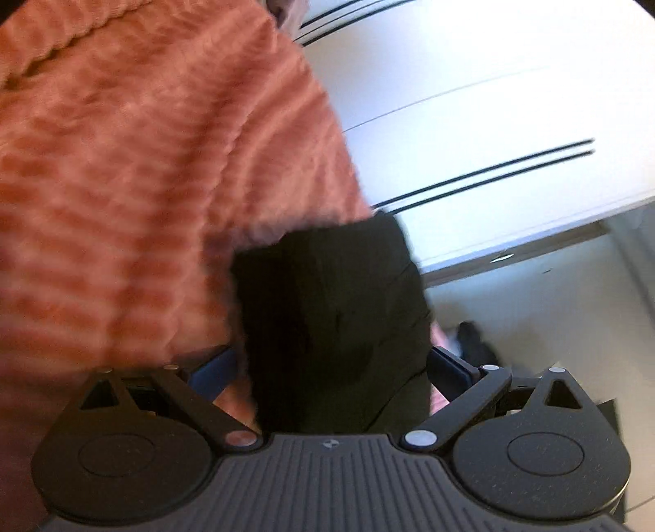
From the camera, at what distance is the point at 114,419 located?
56 mm

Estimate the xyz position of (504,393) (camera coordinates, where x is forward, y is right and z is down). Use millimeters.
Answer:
(82, 55, 37)

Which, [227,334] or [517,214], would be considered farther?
[517,214]

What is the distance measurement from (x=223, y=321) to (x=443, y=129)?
1.22m

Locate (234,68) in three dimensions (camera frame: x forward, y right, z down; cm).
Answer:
(18.0, -7.1, -15.2)

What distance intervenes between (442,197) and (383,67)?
25.38 inches

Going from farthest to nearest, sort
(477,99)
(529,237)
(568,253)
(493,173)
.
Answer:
(568,253) → (529,237) → (493,173) → (477,99)

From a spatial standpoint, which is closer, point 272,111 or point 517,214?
point 272,111

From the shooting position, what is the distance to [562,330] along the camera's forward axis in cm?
196.0

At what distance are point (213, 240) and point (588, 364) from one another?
102.14 inches

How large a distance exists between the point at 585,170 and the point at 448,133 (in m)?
0.79

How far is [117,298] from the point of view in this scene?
9.3 cm

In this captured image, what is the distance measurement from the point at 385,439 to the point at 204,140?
156mm

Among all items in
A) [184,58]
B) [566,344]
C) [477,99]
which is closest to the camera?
[184,58]

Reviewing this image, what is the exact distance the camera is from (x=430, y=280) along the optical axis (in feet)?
9.61

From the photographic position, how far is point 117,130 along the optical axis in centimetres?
9.9

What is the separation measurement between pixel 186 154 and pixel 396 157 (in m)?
1.18

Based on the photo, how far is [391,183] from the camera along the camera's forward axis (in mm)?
1270

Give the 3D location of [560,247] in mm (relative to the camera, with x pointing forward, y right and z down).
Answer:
(2444, 2259, -295)

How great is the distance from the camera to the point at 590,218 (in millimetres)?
1275

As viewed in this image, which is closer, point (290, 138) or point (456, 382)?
point (456, 382)

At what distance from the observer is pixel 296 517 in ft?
0.13

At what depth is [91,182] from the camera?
88mm
